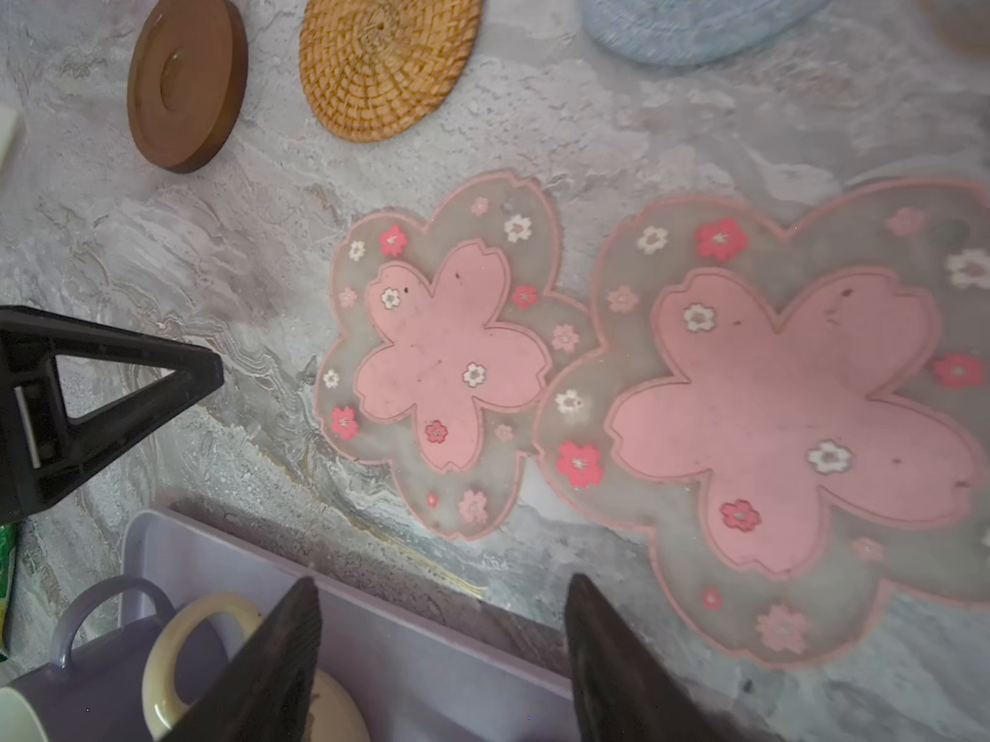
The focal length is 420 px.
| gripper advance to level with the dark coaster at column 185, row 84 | 26.0 centimetres |
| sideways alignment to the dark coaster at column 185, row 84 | left by 16.1 centimetres |
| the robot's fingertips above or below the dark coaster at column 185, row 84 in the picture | below |
